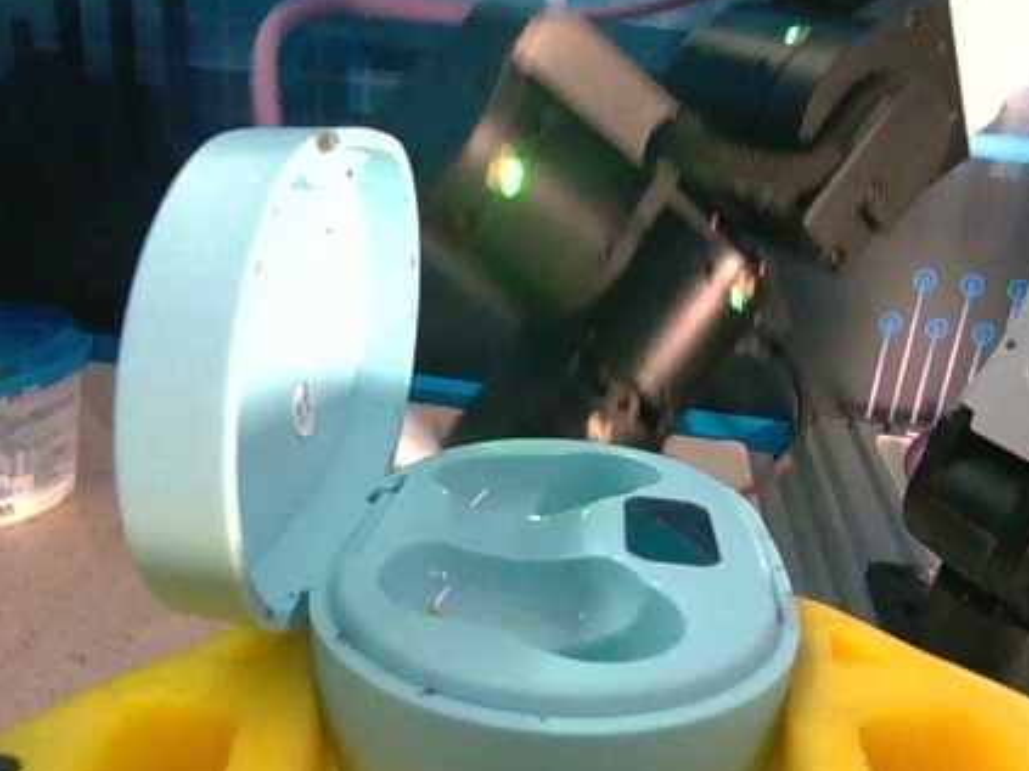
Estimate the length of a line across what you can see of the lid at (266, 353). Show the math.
True size ~ 3.6 cm
Edges: (240, 620), (289, 129)
Size in pixels = sqrt((289 - 240)**2 + (620 - 129)**2) = 493 px
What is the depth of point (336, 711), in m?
0.069
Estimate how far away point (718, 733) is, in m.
0.064
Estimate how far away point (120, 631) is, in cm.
47.8
